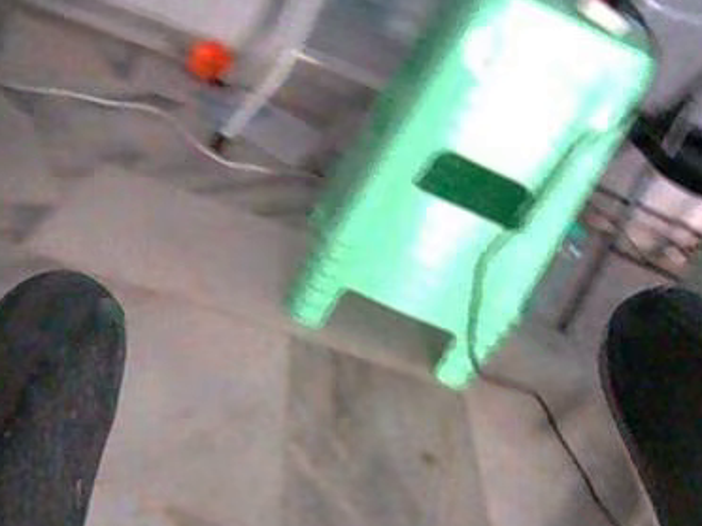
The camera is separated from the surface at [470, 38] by 98.5 centimeters.
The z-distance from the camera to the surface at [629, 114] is 102.3 centimeters.
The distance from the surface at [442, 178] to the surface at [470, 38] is 20.4 centimeters.
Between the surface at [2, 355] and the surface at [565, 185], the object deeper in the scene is the surface at [565, 185].
